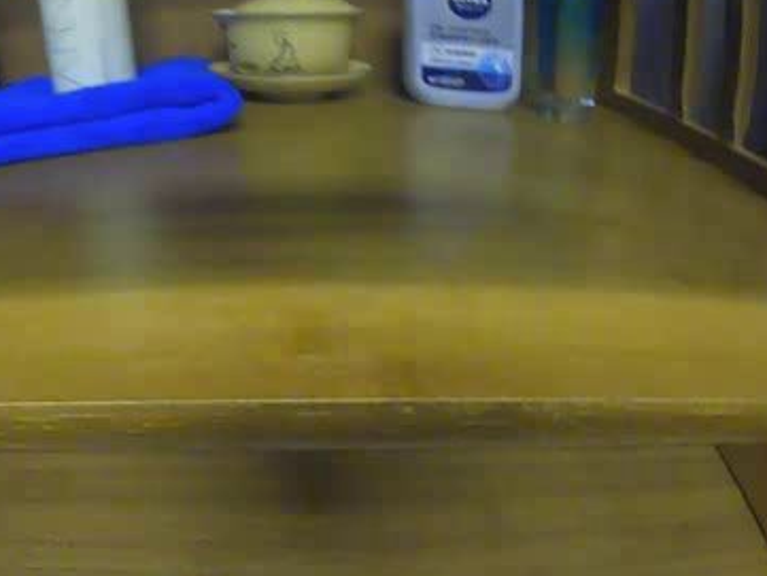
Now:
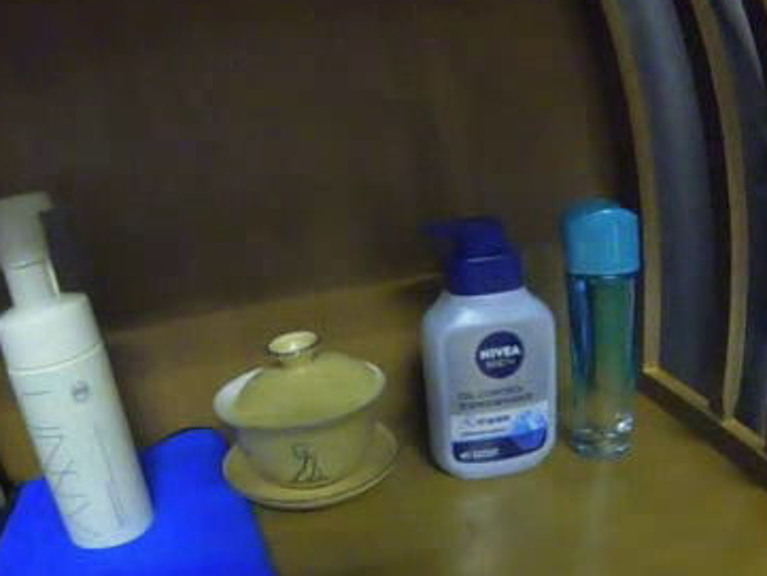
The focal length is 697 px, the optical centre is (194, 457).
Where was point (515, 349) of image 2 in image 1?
[483, 0]
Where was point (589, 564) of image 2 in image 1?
[537, 154]
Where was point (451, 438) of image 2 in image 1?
[421, 63]
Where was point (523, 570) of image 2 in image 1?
[473, 146]
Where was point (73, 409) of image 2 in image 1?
out of view
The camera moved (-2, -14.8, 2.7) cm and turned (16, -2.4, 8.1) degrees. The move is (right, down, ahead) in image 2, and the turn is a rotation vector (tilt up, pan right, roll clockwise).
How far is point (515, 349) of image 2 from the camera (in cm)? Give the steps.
Match in image 1: (483, 0)
Lens distortion: too large to triangulate
Depth by eye ≈ 28.6 cm
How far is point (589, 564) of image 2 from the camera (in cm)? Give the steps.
Match in image 1: (537, 154)
Lens distortion: too large to triangulate
Depth by eye ≈ 25.1 cm
